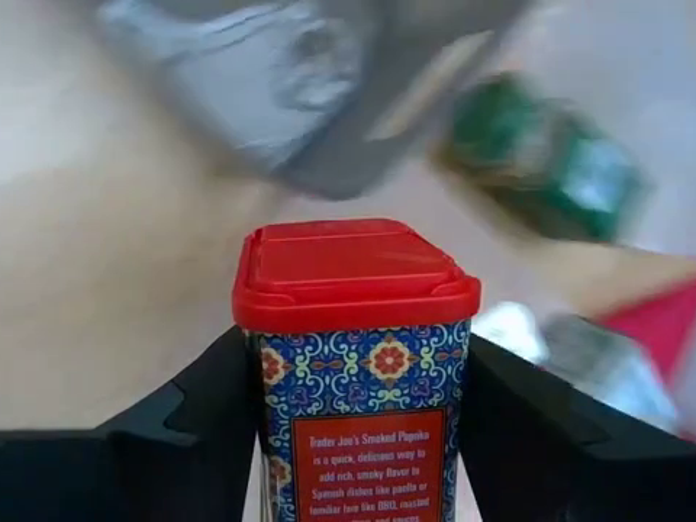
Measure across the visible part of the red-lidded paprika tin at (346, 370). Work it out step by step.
Real span ≈ 3.7 cm
Edge pixels: (261, 370), (464, 370)
Span in pixels = 464 − 261 = 203 px
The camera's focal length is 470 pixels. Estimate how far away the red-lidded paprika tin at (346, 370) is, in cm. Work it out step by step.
Distance from the camera = focal length × real span / span in pixels = 470 × 3.7 / 203 = 8.6 cm
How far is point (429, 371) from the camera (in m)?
0.09
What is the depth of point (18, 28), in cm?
16.6
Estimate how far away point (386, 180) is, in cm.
23.1
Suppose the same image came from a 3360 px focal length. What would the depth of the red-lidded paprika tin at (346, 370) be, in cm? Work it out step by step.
Distance from the camera = focal length × real span / span in pixels = 3360 × 3.7 / 203 = 61.2 cm
